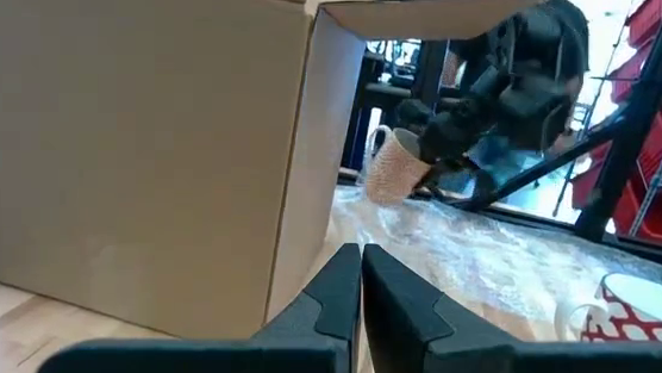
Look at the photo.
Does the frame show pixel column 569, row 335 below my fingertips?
yes

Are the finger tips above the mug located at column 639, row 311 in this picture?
yes

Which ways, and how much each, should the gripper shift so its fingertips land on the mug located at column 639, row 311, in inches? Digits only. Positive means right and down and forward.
[+9.9, +5.7, +6.9]

